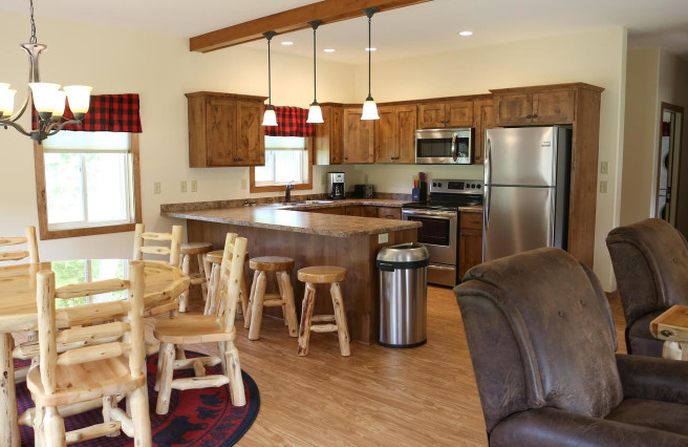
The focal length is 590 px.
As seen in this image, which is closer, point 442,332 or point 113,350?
point 113,350

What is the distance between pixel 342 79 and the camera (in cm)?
775

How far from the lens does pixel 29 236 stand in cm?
377

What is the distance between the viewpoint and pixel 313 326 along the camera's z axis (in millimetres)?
4188

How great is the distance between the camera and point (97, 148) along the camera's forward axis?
533 centimetres

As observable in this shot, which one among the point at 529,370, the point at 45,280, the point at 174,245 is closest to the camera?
the point at 529,370

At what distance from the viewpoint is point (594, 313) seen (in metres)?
2.17

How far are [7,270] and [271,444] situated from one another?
1985 millimetres

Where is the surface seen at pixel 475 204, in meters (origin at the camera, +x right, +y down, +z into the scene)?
(1.42, -0.21, 6.42)

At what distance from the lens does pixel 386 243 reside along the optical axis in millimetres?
4465

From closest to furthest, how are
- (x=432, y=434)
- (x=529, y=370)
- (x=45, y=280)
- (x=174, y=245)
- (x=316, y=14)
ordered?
1. (x=529, y=370)
2. (x=45, y=280)
3. (x=432, y=434)
4. (x=174, y=245)
5. (x=316, y=14)

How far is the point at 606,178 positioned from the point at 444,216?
161 cm

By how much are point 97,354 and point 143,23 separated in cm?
377

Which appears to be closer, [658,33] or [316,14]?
[316,14]

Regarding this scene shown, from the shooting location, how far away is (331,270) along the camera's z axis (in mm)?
4220

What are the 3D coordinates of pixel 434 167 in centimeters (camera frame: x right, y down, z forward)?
(109, -67, 715)

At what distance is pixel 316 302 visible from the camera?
15.7 feet

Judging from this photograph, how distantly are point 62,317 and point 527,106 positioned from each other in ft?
15.6

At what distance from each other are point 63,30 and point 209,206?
2136 millimetres

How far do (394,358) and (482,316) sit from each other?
232 cm

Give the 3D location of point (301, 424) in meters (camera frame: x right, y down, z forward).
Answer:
(-0.22, 1.04, 3.04)

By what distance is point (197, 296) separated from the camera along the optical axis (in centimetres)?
586

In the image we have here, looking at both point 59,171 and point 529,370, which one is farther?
point 59,171
